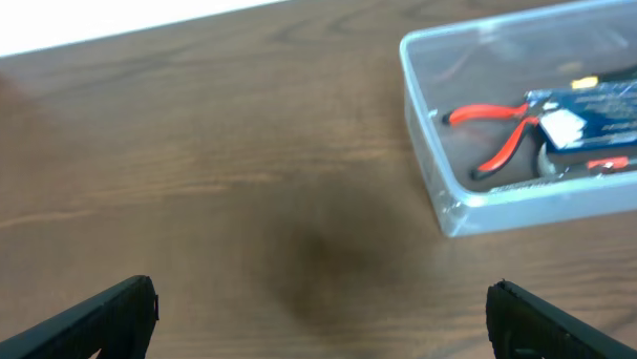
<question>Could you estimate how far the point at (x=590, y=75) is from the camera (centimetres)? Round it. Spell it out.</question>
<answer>thirty-eight centimetres</answer>
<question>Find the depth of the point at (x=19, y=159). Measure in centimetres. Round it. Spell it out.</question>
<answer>forty-five centimetres</answer>
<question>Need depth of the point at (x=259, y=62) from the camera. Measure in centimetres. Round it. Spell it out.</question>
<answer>forty-eight centimetres</answer>
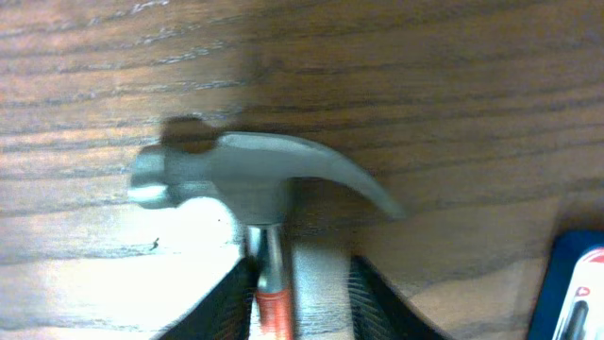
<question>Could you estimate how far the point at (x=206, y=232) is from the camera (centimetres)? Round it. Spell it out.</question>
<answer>nine centimetres</answer>
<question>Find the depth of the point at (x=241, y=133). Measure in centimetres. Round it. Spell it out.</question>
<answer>eight centimetres</answer>
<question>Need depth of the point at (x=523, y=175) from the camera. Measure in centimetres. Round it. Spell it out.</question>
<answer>nine centimetres</answer>
